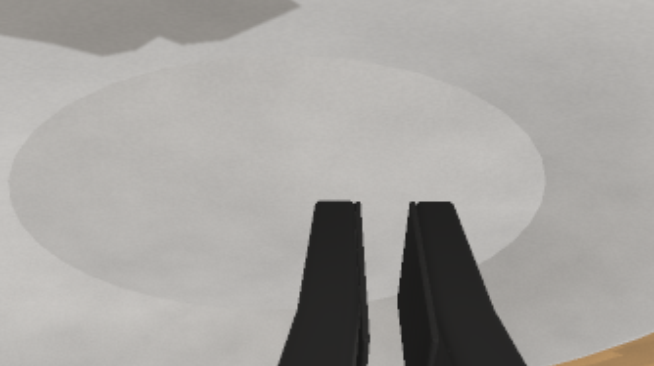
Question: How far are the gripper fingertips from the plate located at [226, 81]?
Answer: approx. 40 mm

